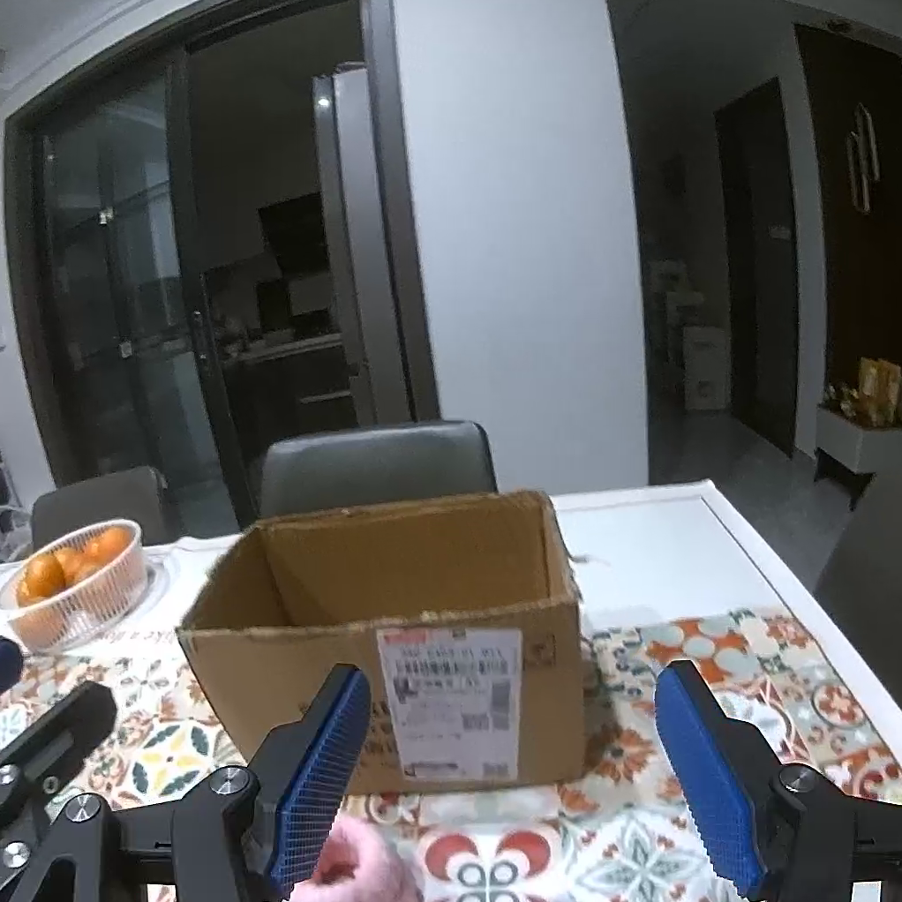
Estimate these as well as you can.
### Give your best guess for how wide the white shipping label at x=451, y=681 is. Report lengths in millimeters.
72

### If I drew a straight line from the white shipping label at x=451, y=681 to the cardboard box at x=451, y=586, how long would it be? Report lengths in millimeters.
143

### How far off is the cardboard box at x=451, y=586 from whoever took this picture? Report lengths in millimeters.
417

